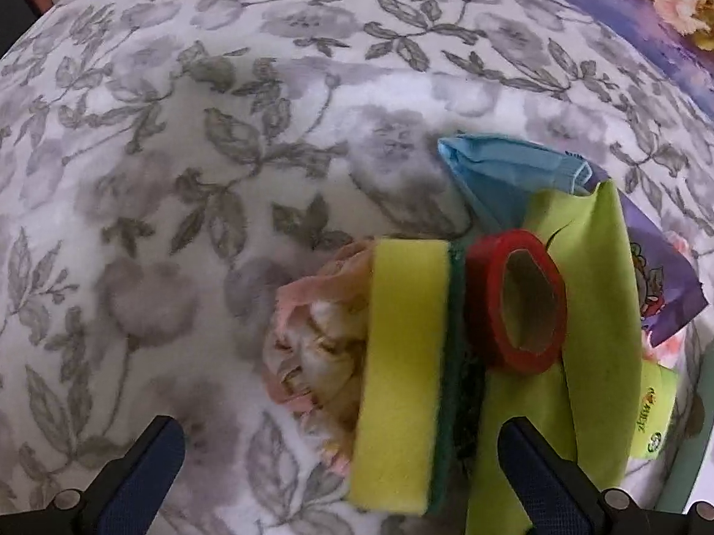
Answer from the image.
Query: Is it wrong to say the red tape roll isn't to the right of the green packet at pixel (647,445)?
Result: No
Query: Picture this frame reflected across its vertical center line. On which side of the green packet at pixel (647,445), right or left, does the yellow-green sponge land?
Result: Right
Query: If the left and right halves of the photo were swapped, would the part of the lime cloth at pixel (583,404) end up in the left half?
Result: Yes
